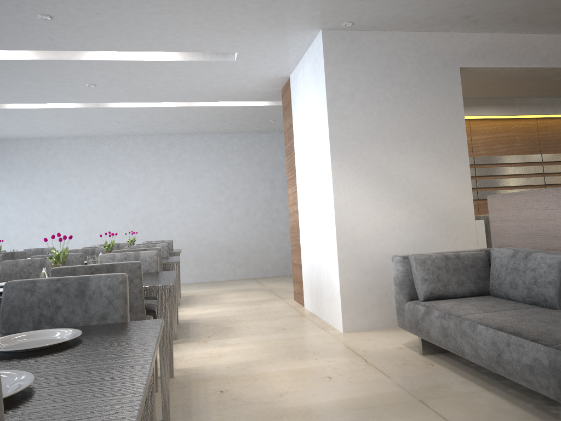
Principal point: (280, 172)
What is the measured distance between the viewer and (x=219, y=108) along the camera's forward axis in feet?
21.7

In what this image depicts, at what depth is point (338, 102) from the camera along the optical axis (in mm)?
4058

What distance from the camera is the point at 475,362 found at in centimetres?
244

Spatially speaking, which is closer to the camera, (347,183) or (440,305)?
(440,305)

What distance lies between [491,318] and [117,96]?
473 cm

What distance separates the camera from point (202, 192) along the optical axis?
27.1 ft

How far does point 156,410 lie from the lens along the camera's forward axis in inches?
95.0

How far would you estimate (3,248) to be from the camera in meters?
7.57

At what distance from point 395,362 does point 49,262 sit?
2.26m

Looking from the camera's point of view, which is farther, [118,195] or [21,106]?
[118,195]

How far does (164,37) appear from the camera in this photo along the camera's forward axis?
4.07 meters

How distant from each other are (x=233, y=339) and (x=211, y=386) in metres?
1.13

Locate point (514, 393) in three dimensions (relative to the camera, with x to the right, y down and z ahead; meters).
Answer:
(1.14, 1.08, 2.36)

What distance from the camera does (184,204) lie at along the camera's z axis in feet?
26.8

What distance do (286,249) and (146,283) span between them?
610cm

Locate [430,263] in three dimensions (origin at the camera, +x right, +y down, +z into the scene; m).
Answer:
(0.98, 0.60, 3.17)

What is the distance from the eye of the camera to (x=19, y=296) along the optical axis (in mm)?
1492

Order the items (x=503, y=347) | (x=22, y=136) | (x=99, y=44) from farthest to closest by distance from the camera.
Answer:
1. (x=22, y=136)
2. (x=99, y=44)
3. (x=503, y=347)

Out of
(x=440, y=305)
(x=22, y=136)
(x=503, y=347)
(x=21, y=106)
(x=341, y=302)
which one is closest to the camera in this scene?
(x=503, y=347)

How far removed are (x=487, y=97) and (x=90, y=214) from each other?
20.1 ft

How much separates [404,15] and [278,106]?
118 inches

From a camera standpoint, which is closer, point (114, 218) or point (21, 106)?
point (21, 106)

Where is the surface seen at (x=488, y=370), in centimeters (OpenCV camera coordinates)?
(117, 111, 273)
